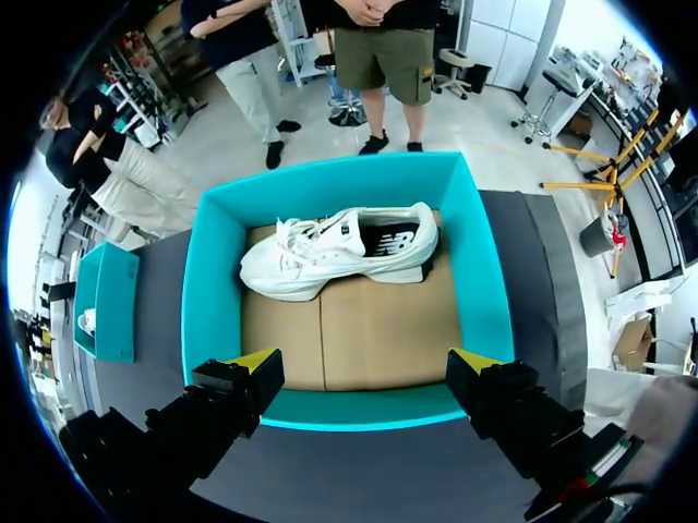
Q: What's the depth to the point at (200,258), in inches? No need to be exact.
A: 10 in
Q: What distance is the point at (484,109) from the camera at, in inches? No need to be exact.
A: 61 in
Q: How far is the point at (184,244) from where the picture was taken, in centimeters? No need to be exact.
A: 41 cm
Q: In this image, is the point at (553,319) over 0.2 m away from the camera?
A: Yes
